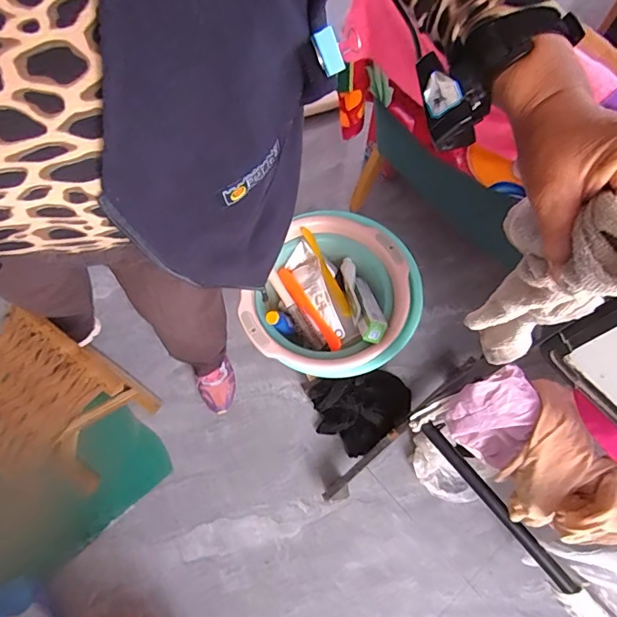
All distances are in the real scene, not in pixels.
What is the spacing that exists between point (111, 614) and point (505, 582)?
869 mm

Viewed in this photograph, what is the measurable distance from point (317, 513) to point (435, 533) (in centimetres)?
27.7

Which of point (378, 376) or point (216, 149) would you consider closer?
point (216, 149)

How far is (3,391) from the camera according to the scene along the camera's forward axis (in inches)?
36.71

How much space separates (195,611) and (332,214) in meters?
0.935

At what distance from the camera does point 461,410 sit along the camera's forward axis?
58.9cm

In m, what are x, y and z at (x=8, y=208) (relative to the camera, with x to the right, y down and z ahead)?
(-0.159, -0.053, 0.252)

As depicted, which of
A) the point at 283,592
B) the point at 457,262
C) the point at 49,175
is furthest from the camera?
the point at 457,262

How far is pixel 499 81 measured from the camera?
313 mm

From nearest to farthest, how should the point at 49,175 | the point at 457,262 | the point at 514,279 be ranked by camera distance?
the point at 49,175, the point at 514,279, the point at 457,262

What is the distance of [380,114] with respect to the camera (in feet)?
3.424

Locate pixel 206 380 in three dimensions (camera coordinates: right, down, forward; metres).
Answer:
(-0.253, 0.180, 1.183)

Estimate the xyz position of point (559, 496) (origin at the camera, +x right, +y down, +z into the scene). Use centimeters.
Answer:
(27.7, 20.7, 52.4)

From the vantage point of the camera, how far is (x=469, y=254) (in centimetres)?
126.9

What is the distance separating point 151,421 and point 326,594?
577mm

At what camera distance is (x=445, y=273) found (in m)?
1.319

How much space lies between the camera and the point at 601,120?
26.9 centimetres

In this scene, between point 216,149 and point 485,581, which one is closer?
point 216,149

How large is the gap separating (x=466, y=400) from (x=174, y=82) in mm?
488

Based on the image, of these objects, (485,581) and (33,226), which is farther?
(485,581)

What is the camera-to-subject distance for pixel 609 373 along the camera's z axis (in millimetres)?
386

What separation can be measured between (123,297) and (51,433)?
48.2cm

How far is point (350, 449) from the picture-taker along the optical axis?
1.146 metres
